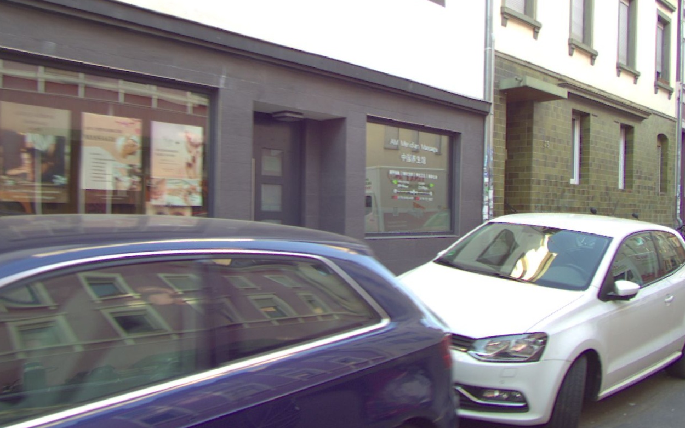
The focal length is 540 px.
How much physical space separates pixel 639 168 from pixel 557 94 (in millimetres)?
5512

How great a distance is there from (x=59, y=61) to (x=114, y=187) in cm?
122

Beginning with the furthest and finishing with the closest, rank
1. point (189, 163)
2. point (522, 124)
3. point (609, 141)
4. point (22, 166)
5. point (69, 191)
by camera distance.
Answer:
point (609, 141)
point (522, 124)
point (189, 163)
point (69, 191)
point (22, 166)

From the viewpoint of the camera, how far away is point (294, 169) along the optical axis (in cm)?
745

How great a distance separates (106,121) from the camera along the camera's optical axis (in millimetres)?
5104

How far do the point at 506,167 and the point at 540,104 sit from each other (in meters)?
1.79

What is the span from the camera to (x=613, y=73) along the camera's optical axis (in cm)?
1362

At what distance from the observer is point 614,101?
1331 cm

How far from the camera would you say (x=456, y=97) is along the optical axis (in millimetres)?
8744

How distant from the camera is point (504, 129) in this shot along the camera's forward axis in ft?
33.1

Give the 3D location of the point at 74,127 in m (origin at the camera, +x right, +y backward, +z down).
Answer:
(-2.60, -5.05, -0.81)

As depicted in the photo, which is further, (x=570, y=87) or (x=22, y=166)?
(x=570, y=87)

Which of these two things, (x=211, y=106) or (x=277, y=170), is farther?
(x=277, y=170)

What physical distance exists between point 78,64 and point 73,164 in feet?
2.98

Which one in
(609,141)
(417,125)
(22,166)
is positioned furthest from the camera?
(609,141)

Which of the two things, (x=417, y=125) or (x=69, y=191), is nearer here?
(x=69, y=191)

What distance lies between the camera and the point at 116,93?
17.6ft

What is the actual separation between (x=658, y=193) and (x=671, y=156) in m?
1.57

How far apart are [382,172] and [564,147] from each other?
8.56 m

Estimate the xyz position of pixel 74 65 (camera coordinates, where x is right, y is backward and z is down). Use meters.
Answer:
(-2.51, -4.88, -1.34)

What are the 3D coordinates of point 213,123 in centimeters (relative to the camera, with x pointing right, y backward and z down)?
(-144, -597, -98)

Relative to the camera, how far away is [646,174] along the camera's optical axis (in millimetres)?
15216

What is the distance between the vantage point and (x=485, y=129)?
31.5ft
